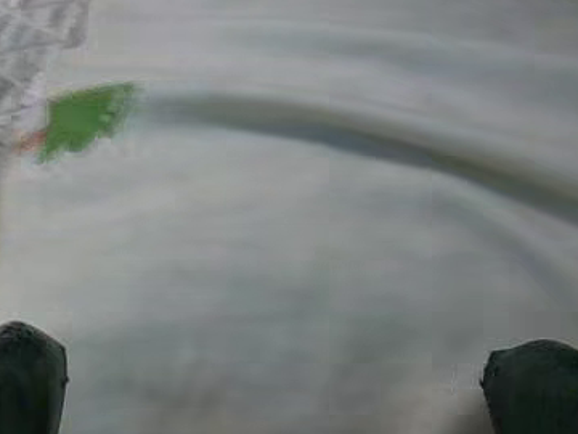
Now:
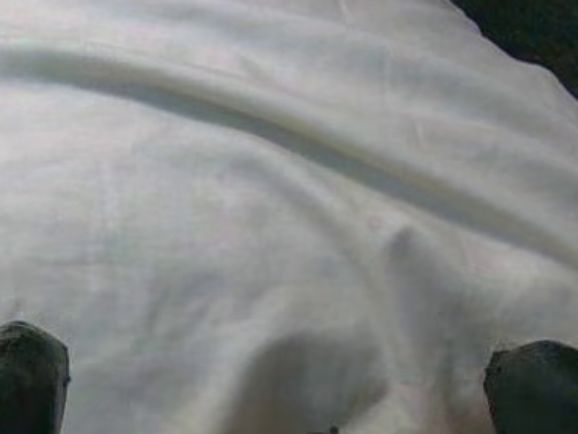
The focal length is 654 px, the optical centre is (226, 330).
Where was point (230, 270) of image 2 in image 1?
[435, 325]
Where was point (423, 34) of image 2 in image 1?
out of view
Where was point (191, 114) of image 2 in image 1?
[377, 155]
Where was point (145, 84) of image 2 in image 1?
[323, 124]
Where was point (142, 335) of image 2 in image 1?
[336, 396]
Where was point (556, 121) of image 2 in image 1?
out of view
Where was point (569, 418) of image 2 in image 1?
on the gripper
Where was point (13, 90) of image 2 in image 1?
[181, 137]
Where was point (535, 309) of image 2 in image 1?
out of view
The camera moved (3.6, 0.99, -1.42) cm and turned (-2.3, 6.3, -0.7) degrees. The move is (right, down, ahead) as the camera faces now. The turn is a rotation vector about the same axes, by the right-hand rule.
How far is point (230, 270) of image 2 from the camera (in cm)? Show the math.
Match in image 1: (435, 325)
Lens distortion: small
Without the rotation = (435, 325) rotated by (2.3, -6.3, 0.7) degrees = (359, 301)
Parallax in x = 359 - 230 = 129 px
Pixels from centre = 359 - 226 = 133 px
Depth = (focal length · move right - pixels from centre · move ahead) / parallax = (654 · 3.6 - 133 · (-1.42)) / 129 = (2354.4 - (-188.86)) / 129 = 2543.26 / 129 = 19.7 cm
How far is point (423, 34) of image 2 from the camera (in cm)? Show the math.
Match in image 1: out of view, so can't triangulate
Depth by eye ≈ 25.6 cm
